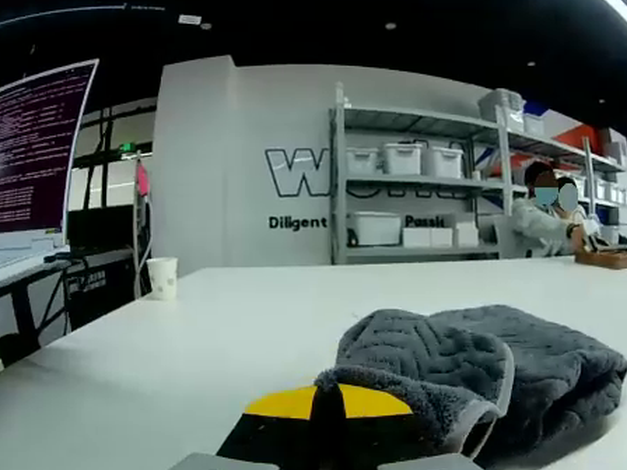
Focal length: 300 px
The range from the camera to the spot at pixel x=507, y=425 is 123 millimeters.
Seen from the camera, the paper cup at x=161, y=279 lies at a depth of 553 millimeters.
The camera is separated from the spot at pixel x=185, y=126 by 2427 millimeters.
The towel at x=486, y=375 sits 128 millimeters from the camera.
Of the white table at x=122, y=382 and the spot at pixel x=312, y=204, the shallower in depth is the white table at x=122, y=382.
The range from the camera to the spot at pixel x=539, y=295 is 490 millimeters.
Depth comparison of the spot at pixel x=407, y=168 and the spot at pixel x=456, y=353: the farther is the spot at pixel x=407, y=168.
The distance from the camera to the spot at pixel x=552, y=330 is 192 millimeters.
